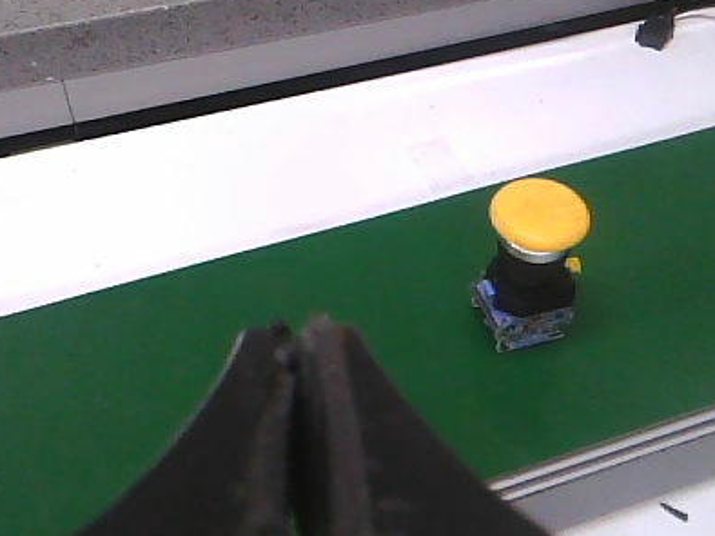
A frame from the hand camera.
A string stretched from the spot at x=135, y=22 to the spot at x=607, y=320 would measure 12.9 inches.
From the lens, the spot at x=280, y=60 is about 23.7 inches away.
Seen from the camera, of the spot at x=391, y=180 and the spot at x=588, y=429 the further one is the spot at x=391, y=180.
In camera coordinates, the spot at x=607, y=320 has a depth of 16.1 inches.
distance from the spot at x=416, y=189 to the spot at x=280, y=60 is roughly 5.4 inches
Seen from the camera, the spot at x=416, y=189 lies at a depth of 22.1 inches.
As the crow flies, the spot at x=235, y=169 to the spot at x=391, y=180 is 4.0 inches.
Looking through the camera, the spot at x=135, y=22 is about 21.0 inches away.
